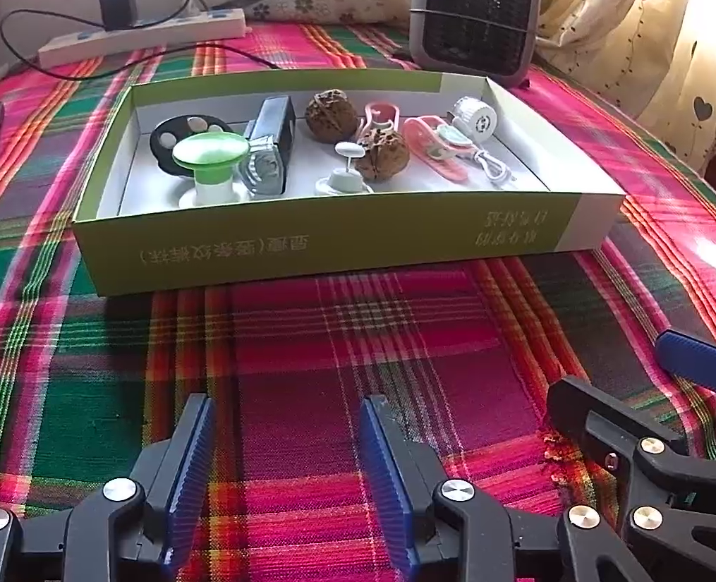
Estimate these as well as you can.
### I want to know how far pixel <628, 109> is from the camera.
approximately 65cm

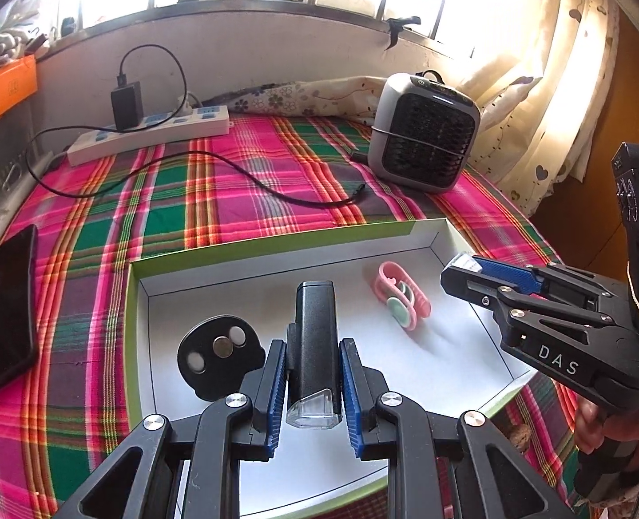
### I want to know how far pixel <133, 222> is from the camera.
approximately 20cm

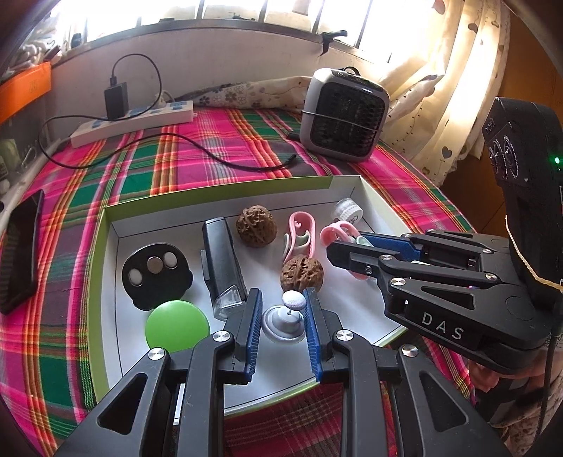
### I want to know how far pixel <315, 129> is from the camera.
approximately 27cm

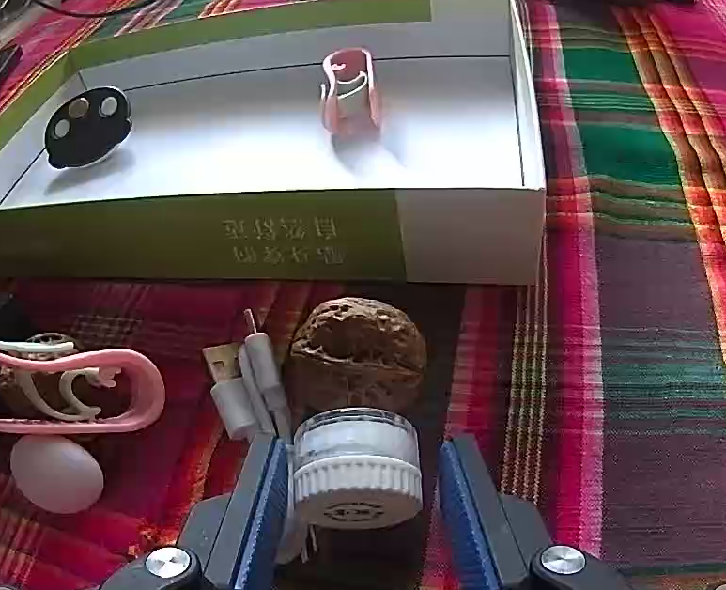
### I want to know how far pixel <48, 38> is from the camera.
approximately 42cm

